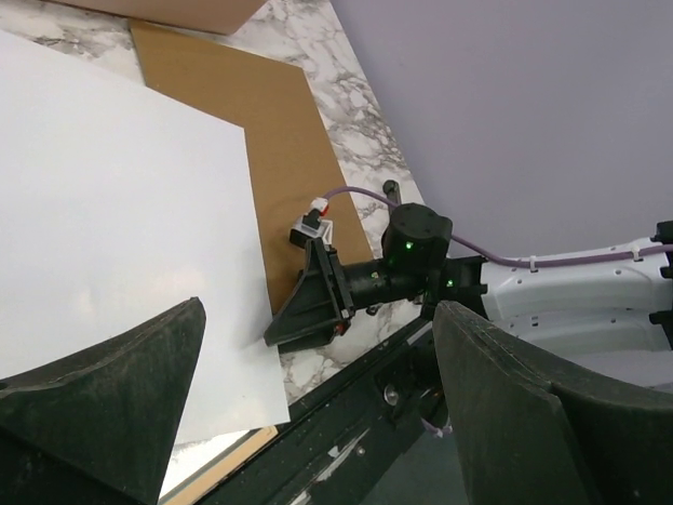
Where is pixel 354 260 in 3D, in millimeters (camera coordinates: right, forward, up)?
(29, 663, -12)

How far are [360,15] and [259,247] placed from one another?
64.9 centimetres

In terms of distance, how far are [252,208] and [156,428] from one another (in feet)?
1.54

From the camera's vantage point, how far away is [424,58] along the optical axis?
85.4 cm

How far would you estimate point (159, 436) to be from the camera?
11.0cm

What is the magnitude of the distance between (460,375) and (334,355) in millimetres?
465

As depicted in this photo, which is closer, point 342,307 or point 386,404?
point 342,307

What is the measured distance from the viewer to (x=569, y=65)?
70.5 cm

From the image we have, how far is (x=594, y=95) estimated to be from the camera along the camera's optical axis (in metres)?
0.69

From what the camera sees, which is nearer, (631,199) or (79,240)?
(79,240)

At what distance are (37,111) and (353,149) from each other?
492 mm

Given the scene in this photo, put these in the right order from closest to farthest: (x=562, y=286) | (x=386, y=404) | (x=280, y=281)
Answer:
(x=562, y=286) < (x=280, y=281) < (x=386, y=404)

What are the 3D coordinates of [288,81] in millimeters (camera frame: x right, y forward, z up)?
(-80, 717, 288)

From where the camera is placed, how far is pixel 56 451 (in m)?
0.07

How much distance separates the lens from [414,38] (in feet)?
2.81

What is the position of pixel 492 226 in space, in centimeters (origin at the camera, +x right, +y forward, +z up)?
(31.2, 84.6, 5.2)

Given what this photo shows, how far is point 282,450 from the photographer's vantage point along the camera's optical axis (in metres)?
0.47

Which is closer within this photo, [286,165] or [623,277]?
[623,277]

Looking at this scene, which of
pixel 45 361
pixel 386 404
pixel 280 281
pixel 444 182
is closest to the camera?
pixel 45 361

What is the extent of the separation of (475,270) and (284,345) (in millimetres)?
240

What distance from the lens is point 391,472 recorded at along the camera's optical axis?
562mm

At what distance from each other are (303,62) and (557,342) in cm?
62.1

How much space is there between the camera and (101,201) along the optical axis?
16.83 inches
